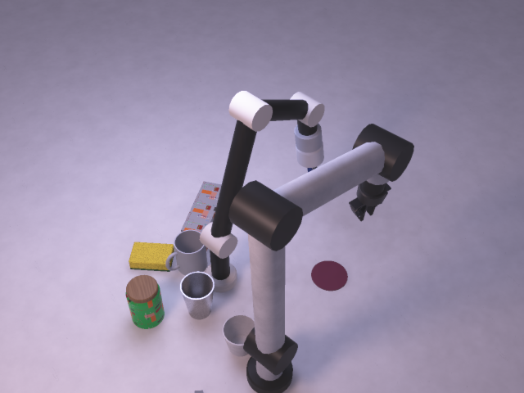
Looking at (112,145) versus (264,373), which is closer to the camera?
(264,373)

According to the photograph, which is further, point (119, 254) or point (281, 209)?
point (119, 254)

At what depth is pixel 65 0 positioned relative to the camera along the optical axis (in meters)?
2.719

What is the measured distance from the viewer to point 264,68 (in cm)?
235.1

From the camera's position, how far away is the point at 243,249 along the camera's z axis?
5.593ft

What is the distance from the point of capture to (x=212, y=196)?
5.742 ft

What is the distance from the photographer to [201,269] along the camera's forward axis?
5.351ft

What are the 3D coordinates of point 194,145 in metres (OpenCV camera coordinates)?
(-0.231, -0.175, 2.021)

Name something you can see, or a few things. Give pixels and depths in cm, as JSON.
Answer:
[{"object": "coaster", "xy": [329, 275], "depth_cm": 163.8}, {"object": "sponge", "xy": [151, 256], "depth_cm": 163.9}]

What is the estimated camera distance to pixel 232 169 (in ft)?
4.488

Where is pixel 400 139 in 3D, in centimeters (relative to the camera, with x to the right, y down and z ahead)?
(27.0, -11.1, 114.8)

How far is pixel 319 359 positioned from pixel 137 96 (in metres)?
1.242

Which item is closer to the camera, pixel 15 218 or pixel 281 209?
pixel 281 209

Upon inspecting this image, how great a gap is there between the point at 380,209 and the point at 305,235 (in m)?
0.259

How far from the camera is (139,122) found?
210.4 cm

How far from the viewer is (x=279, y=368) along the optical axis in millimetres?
1314

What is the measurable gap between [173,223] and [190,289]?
294mm

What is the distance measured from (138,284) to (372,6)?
185.1 centimetres
